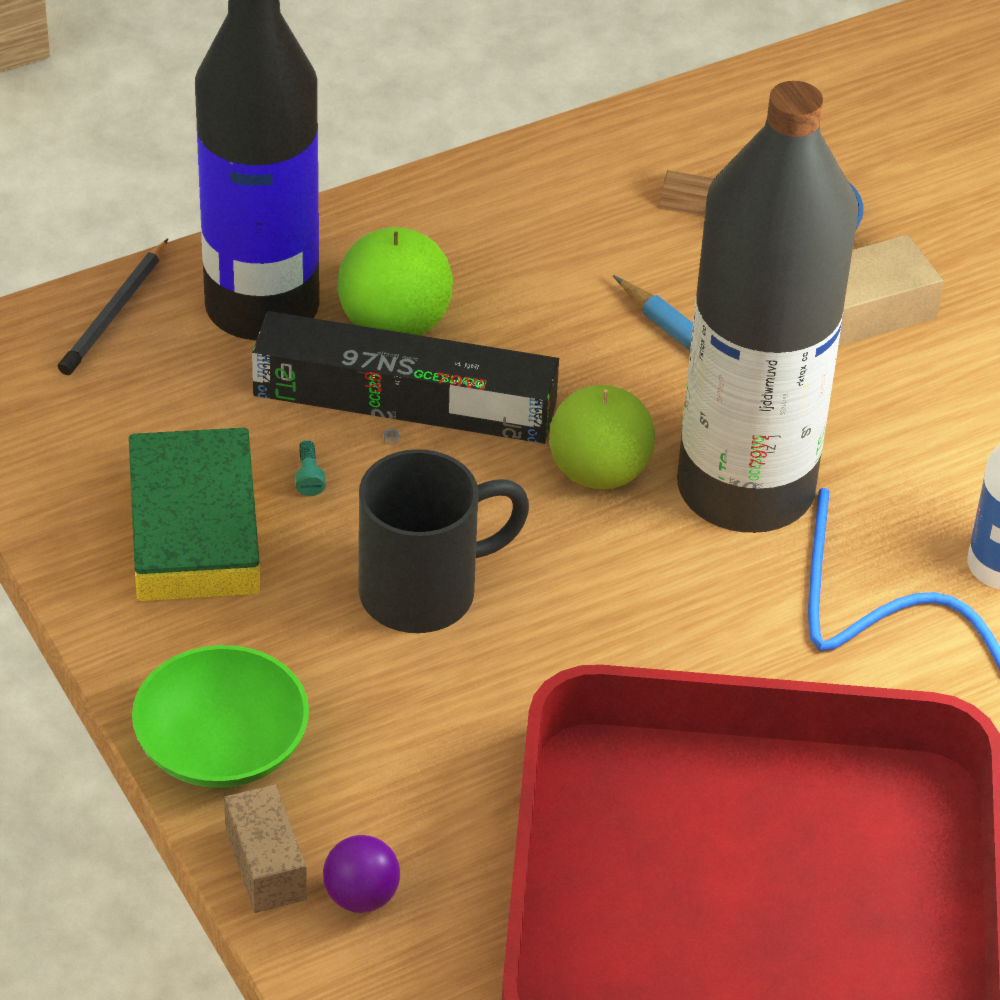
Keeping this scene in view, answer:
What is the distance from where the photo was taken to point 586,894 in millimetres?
1783

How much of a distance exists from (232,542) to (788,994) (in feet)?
1.443

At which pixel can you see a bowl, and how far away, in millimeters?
(220,715), 1862 millimeters

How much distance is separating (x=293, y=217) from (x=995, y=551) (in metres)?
0.488

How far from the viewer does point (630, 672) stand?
183.7cm

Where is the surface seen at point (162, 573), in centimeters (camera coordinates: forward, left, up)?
(191.0, 20.2, -4.4)

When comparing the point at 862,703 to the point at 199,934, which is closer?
the point at 862,703

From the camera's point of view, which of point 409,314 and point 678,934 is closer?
point 678,934

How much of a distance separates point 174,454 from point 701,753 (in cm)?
38.1

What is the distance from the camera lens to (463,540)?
1.875 m

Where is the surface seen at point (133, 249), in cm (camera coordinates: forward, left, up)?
(320.6, 36.9, 25.2)

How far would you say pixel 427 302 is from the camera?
2.050 meters

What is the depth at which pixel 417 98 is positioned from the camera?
338.6 centimetres

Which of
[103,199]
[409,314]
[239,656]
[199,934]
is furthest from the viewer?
[103,199]

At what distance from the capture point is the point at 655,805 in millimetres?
1828

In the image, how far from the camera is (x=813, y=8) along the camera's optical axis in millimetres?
3516

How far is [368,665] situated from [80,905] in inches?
32.74

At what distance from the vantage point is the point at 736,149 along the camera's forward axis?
88.07 inches
